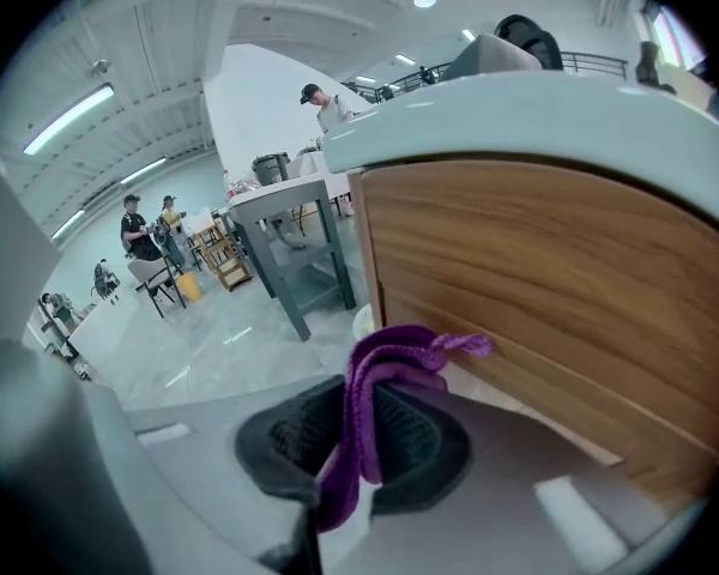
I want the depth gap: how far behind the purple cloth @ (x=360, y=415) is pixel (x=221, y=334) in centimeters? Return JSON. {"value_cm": 109.1}
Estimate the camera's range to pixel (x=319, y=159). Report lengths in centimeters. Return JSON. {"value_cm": 119.6}
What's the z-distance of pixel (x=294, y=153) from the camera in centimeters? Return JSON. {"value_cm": 267.4}
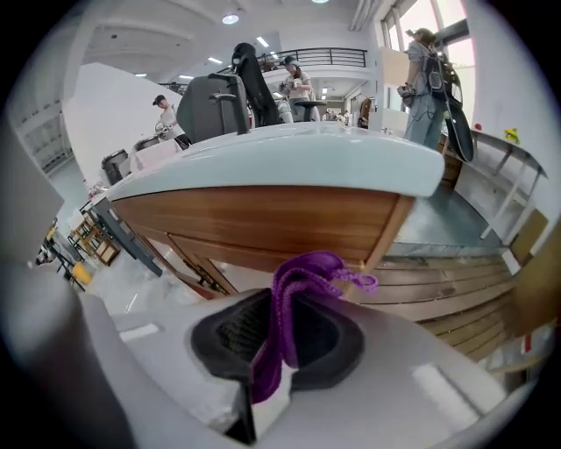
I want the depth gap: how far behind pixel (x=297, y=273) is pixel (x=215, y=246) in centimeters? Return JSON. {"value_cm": 6.0}
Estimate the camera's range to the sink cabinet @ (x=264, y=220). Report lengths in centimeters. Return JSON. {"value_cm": 11.6}
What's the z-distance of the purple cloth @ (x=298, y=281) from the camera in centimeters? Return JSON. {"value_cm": 10.0}
